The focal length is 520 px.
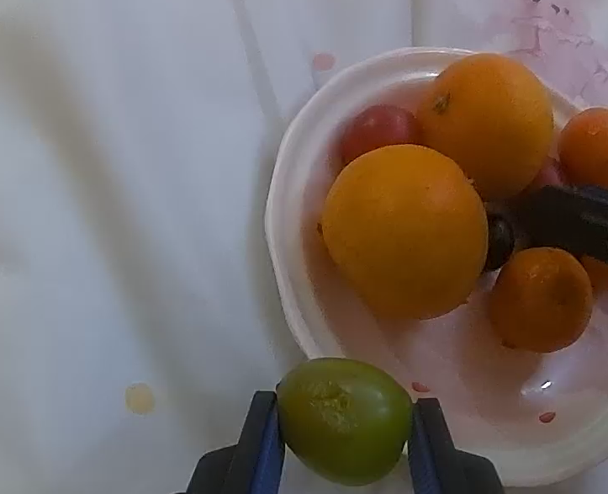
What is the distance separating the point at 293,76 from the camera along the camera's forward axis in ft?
0.727

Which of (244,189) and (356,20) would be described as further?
(356,20)

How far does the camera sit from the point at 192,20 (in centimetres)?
21.3

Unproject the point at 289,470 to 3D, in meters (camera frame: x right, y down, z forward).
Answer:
(-0.006, 0.078, 0.170)

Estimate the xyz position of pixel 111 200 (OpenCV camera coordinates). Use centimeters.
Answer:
(-6.7, -1.7, 17.2)

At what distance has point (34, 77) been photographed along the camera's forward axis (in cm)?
17.7

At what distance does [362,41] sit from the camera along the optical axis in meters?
0.239

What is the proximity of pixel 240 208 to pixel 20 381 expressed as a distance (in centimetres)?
10.0

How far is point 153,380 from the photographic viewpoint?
16.5 cm

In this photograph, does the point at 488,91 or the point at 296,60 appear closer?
the point at 488,91

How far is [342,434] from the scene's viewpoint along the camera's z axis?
0.106 metres

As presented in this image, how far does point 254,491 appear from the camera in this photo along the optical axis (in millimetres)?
82

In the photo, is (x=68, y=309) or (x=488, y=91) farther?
(x=488, y=91)

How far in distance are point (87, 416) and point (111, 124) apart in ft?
0.334

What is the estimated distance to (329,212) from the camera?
0.174 meters

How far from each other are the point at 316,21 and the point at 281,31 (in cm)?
2.1

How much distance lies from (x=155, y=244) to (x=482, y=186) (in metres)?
0.127

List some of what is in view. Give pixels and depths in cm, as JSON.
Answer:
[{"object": "white plate", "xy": [585, 448], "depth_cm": 17.2}, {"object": "green fruit", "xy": [343, 431], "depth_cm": 10.6}]
